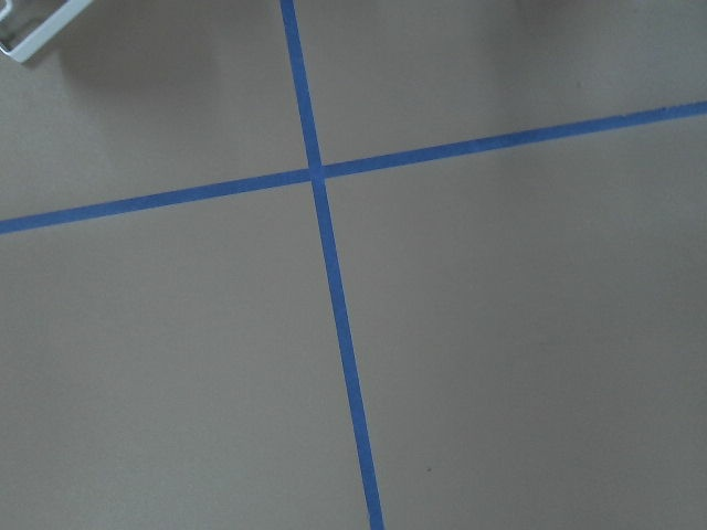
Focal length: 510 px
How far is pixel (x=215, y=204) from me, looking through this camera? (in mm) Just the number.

380

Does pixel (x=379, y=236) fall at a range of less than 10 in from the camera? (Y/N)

N

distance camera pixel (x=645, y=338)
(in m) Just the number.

0.378

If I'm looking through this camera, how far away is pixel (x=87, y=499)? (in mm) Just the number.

373

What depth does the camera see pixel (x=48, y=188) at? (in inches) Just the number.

14.9

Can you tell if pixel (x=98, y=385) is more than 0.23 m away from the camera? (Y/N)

Y

